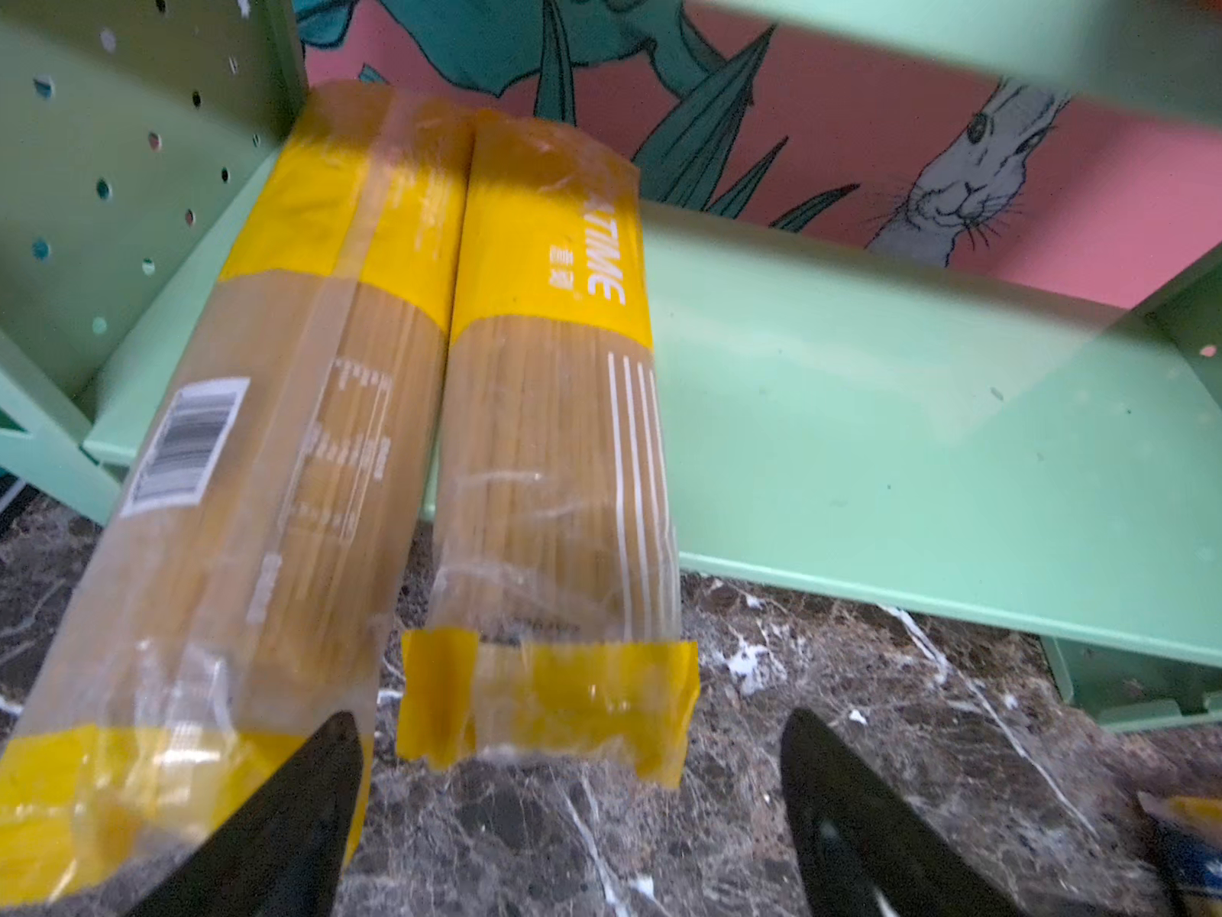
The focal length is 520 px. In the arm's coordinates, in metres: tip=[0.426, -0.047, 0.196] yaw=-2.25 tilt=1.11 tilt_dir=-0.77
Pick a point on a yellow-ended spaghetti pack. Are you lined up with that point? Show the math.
Yellow-ended spaghetti pack: pixel (227, 622)
Going straight down, the gripper lands at: (542, 763)
Gap right in the image ≈ -0.071 m
Gap up in the image ≈ 0.025 m
Image right, in the arm's axes = (cos(yaw), sin(yaw)) = (cos(-2.25), sin(-2.25)) = (-0.628, -0.778)
Image up, in the arm's axes = (-sin(yaw), cos(yaw)) = (0.778, -0.628)
Move = gap right · image right + gap up · image up = -0.071 · (-0.628, -0.778) + 0.025 · (0.778, -0.628) = (0.064, 0.040) m
New position = tip + move = (0.426, -0.047) + (0.064, 0.040) = (0.490, -0.007) m
Distance to move = √(0.064² + 0.040²) = 0.075 m
Lined up (within 0.02 m)? 0.075 ≥ 0.02, so no
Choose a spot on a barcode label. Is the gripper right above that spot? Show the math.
Barcode label: pixel (182, 456)
Going straight down, the gripper lands at: (542, 763)
Gap right in the image ≈ -0.097 m
Gap up in the image ≈ 0.064 m
Image right, in the arm's axes = (cos(yaw), sin(yaw)) = (cos(-2.25), sin(-2.25)) = (-0.628, -0.778)
Image up, in the arm's axes = (-sin(yaw), cos(yaw)) = (0.778, -0.628)
Move = gap right · image right + gap up · image up = -0.097 · (-0.628, -0.778) + 0.064 · (0.778, -0.628) = (0.111, 0.035) m
New position = tip + move = (0.426, -0.047) + (0.111, 0.035) = (0.537, -0.012) m
Distance to move = √(0.111² + 0.035²) = 0.116 m
Lined up (within 0.02 m)? 0.116 ≥ 0.02, so no
